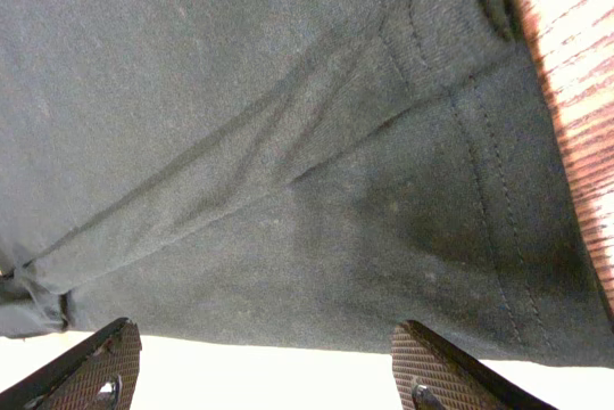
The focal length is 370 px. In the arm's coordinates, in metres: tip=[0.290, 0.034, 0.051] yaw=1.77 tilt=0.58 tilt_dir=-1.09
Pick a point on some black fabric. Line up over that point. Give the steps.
Black fabric: at (264, 171)
Where the gripper would land: (354, 221)
Error right in the picture ≈ -0.040 m
Error up in the picture ≈ 0.009 m
Picture right, in the arm's axes = (cos(yaw), sin(yaw)) = (cos(1.77), sin(1.77)) = (-0.198, 0.980)
Picture up, in the arm's axes = (-sin(yaw), cos(yaw)) = (-0.980, -0.198)
Move = error right * picture right + error up * picture up = -0.040 * (-0.198, 0.980) + 0.009 * (-0.980, -0.198) = (-0.001, -0.041) m
Goal = tip + move = (0.290, 0.034) + (-0.001, -0.041) = (0.289, -0.007) m
Distance to move = sqrt((-0.001)^2 + (-0.041)^2) = 0.041 m
Lined up before the move (within 0.02 m)? 0.041 >= 0.02, so no
